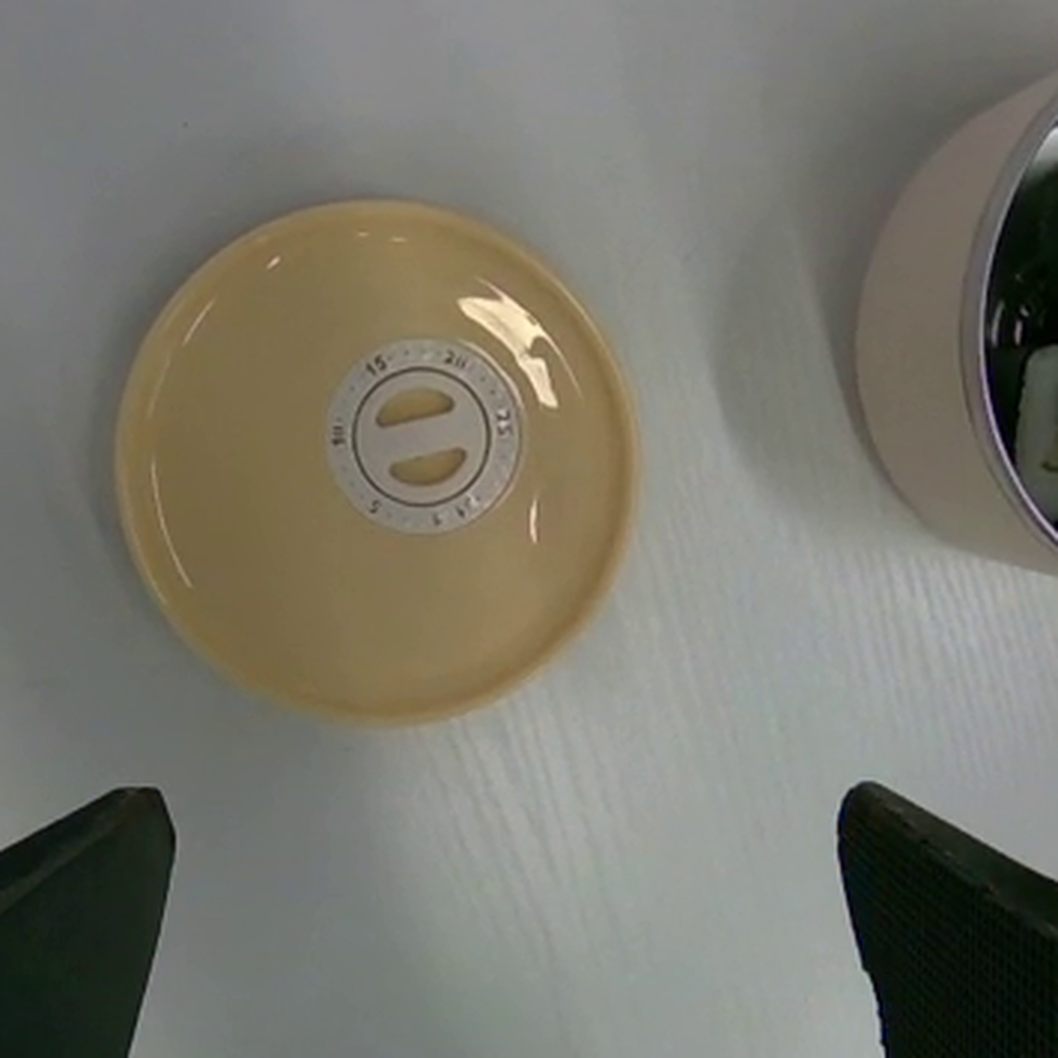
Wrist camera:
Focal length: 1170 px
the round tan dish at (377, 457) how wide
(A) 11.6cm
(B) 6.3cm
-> A
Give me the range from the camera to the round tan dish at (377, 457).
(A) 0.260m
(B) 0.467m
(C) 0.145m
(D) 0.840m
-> A
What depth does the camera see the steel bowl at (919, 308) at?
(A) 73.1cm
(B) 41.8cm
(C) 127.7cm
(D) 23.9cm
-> D
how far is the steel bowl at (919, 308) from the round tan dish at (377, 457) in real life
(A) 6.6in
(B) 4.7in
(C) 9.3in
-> B
